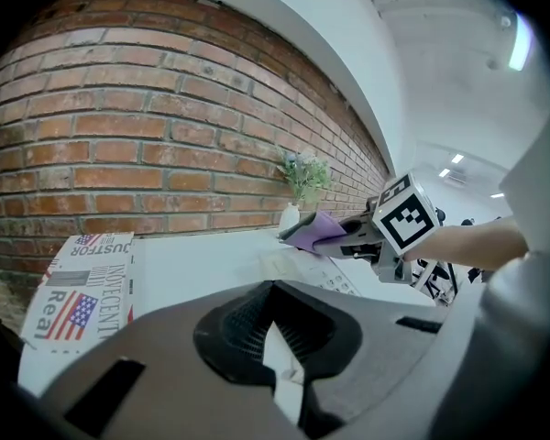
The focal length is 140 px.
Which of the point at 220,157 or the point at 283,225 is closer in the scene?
the point at 220,157

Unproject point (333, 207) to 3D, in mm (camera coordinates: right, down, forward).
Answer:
(378, -78, 861)

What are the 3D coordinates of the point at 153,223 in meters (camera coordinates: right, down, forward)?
(-0.311, 0.011, 0.285)

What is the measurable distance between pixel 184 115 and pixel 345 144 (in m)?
0.807

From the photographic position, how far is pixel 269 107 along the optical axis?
1.185 ft

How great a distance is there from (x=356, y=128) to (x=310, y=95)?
501 mm

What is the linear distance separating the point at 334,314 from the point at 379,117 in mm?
1075

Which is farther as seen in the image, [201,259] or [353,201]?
[353,201]

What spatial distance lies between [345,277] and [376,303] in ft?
0.724

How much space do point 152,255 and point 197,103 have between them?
375 mm

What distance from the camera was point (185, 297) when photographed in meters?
0.189

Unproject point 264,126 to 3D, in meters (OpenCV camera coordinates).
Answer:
(-0.031, -0.293, 0.377)

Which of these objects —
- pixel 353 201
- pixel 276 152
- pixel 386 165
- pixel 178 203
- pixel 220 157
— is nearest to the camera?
pixel 178 203

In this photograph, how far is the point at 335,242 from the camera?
0.217m

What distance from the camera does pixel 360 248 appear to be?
0.193m

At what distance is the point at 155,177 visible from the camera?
25.4 centimetres

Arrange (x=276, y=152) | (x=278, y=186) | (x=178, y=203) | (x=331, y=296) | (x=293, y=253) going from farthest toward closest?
(x=278, y=186), (x=276, y=152), (x=178, y=203), (x=293, y=253), (x=331, y=296)

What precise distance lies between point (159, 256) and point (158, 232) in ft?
0.287

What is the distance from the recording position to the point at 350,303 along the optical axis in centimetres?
7.0

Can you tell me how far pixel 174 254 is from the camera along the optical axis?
27.2cm

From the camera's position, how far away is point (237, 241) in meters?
0.403

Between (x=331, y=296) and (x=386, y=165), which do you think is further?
(x=386, y=165)

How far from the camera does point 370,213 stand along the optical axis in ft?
0.645
